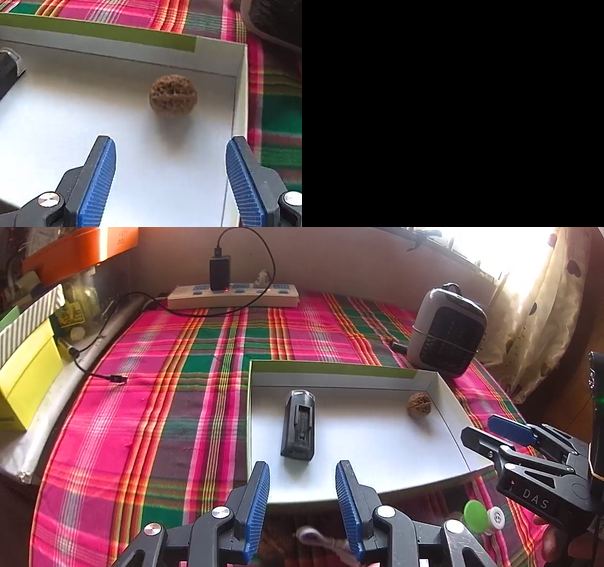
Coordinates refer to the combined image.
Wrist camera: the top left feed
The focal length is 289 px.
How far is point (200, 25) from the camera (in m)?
0.275
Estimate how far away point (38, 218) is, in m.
0.067
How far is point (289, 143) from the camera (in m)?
0.188
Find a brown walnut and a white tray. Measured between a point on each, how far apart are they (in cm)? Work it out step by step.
Brown walnut: at (174, 96), depth ≈ 18.5 cm
White tray: at (217, 56), depth ≈ 21.5 cm
Gap across the image ≈ 4.3 cm
Depth gap = 21.5 − 18.5 = 3.0 cm
Distance = √(gap across the image² + depth gap²) = √(4.3² + 3.0²) = 5.2 cm
